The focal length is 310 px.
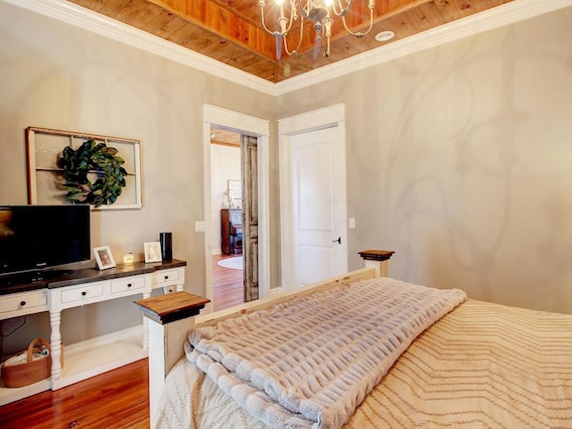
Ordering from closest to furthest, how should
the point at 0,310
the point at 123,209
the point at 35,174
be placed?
the point at 0,310
the point at 35,174
the point at 123,209

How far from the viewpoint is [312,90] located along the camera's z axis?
3.82 m

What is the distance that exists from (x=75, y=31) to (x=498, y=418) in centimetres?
345

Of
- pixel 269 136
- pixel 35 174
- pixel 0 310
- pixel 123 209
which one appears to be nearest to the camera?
pixel 0 310

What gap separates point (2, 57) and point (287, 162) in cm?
288

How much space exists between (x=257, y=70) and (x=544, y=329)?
3534 millimetres

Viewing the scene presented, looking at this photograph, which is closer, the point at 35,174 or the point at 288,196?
the point at 35,174

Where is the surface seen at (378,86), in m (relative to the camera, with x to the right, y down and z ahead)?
(0.95, -1.33, 3.29)

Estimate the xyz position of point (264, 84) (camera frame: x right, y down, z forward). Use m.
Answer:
(-0.28, -1.67, 4.03)

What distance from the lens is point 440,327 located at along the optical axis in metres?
1.47

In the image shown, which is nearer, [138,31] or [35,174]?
[35,174]

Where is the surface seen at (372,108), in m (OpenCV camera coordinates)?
(0.90, -1.11, 3.33)

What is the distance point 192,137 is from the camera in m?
3.28

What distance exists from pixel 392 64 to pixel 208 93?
6.34 ft

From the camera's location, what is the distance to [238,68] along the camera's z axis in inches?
144

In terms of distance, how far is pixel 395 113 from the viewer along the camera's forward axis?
3.17 meters

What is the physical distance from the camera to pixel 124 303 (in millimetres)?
2792

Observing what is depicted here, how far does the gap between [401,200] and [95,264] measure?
9.36 ft

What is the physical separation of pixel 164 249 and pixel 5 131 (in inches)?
57.5

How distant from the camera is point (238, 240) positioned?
8346 mm

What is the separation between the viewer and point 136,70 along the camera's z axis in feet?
9.34

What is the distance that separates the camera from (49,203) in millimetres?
2349

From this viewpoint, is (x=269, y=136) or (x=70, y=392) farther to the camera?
(x=269, y=136)
